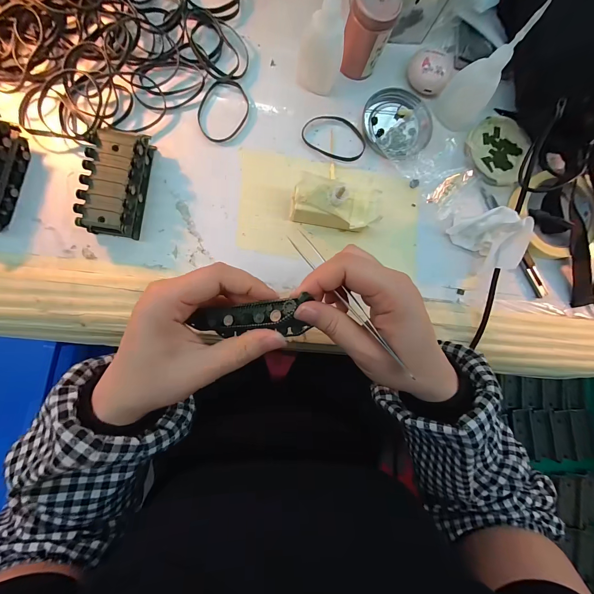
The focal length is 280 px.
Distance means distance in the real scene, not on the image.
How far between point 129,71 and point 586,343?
1.872 ft

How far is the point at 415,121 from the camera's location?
0.316m

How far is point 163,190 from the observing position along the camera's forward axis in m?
0.279

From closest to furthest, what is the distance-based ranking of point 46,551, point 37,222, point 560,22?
point 46,551, point 37,222, point 560,22

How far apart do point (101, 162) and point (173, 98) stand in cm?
10.4

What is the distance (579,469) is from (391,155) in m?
0.706

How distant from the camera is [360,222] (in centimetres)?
26.4

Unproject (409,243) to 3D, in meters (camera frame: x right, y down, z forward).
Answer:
(0.124, -0.059, 0.308)

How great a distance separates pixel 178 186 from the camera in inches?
11.12

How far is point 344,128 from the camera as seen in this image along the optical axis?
308 mm

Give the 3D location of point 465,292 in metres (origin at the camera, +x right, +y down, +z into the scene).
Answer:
(0.190, -0.005, 0.315)

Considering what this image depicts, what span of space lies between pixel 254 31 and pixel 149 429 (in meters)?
0.406

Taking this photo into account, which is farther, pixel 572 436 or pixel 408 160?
pixel 572 436

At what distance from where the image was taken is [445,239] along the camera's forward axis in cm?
30.8

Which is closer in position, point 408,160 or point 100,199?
point 100,199

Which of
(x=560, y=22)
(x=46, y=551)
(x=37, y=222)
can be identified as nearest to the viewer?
(x=46, y=551)

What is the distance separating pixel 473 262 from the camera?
1.033 ft

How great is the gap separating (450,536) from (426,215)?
31.6 centimetres

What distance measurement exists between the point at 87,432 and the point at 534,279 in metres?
0.435

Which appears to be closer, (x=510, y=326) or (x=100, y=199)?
(x=100, y=199)

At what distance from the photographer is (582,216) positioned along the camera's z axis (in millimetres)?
318

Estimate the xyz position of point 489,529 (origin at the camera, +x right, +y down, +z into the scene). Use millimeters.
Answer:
(175, 212, 253)

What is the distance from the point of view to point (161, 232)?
0.276 metres
